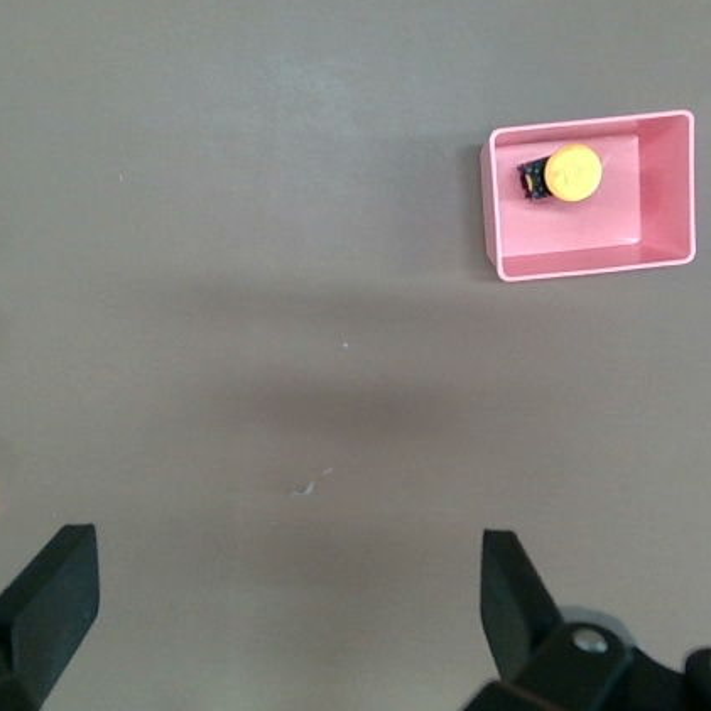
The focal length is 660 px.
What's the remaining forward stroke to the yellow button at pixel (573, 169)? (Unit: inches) Still 11.9 in.
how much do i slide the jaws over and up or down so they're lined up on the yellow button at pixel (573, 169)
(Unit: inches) Translate 6.9 in to the right and 4.8 in up.
